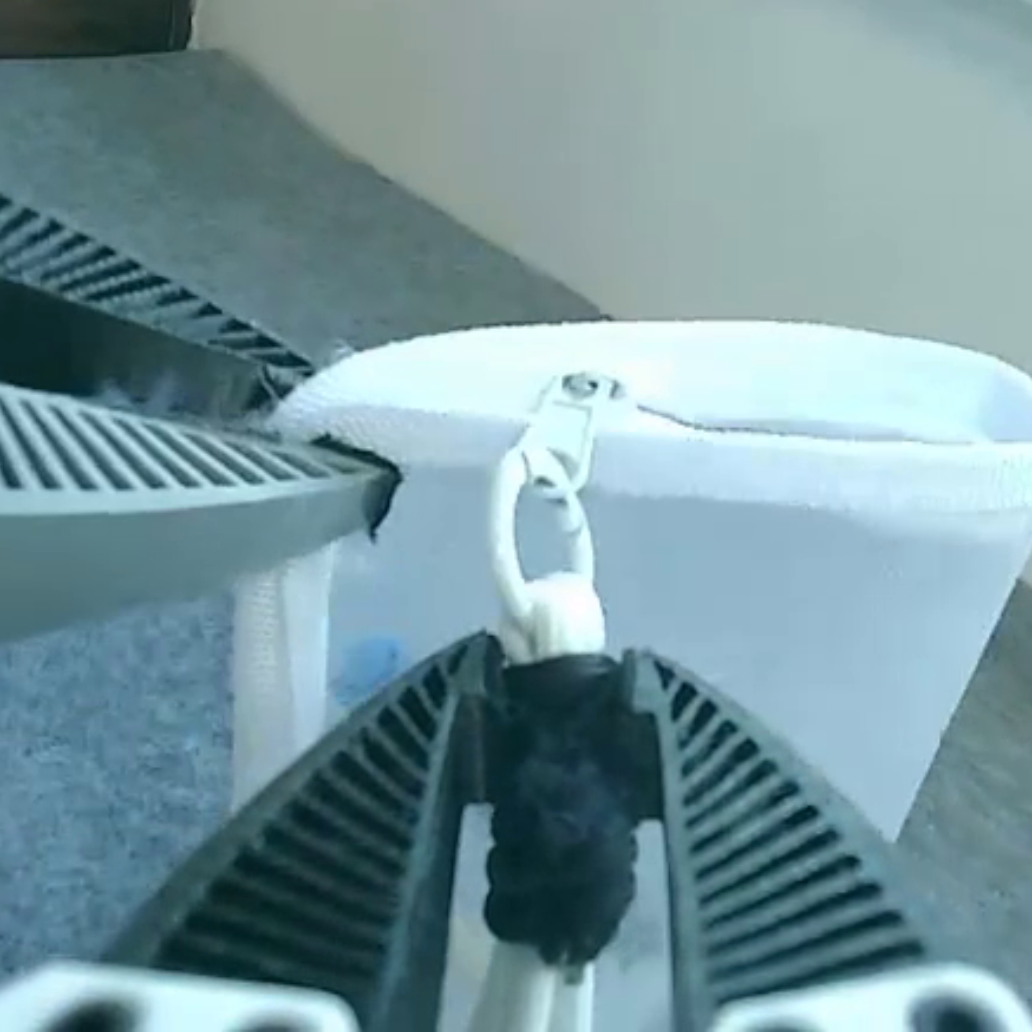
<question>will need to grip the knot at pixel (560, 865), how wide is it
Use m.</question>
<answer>0.015 metres</answer>
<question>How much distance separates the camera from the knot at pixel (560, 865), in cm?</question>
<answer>11.3 centimetres</answer>
